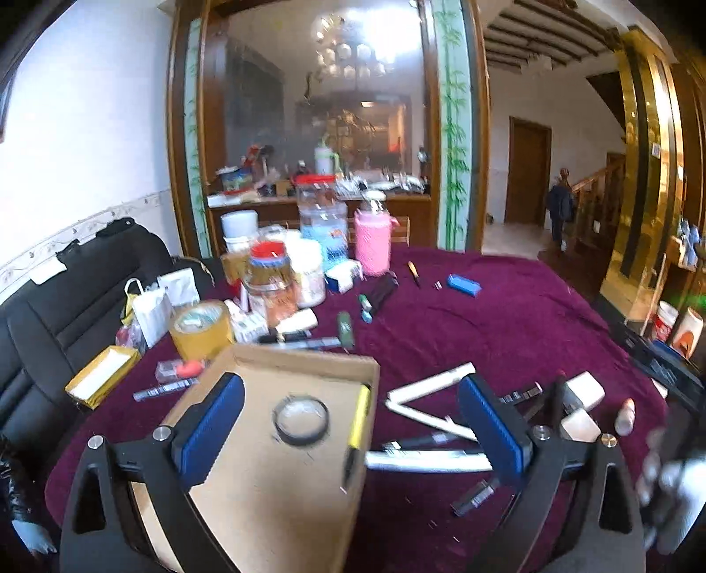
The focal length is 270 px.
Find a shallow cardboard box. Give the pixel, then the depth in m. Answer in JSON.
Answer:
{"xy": [283, 485], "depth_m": 0.199}

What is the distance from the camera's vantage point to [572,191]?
215.2 centimetres

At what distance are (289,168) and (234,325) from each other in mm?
1245

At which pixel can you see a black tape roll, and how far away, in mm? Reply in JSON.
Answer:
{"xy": [301, 420], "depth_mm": 269}

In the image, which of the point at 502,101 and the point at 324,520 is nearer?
the point at 324,520

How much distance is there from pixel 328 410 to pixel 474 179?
4.479ft

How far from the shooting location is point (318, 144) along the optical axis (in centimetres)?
128.4

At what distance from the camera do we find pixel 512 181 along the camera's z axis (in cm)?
389.9

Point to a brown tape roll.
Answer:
[201, 329]

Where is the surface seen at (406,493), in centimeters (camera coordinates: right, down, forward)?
(5.0, 18.0, 19.6)

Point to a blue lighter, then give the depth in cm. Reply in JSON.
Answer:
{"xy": [463, 284], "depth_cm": 53.7}

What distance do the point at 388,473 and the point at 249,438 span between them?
148 millimetres

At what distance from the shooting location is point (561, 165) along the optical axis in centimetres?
346.4

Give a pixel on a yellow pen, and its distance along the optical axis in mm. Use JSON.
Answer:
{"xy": [355, 430], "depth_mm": 252}

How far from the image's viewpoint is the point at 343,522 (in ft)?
0.55

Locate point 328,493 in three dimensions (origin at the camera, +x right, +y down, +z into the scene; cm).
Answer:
(-2.1, 17.5, 19.5)

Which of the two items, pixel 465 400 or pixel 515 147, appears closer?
pixel 465 400

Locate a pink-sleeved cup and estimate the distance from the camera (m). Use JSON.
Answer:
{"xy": [373, 243], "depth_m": 0.573}

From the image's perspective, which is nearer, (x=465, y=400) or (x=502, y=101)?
(x=465, y=400)

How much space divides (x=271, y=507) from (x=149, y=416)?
0.690 ft

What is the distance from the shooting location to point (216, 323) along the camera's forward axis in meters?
0.36

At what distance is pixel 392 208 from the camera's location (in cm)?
123.0

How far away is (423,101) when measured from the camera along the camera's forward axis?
3.599 feet
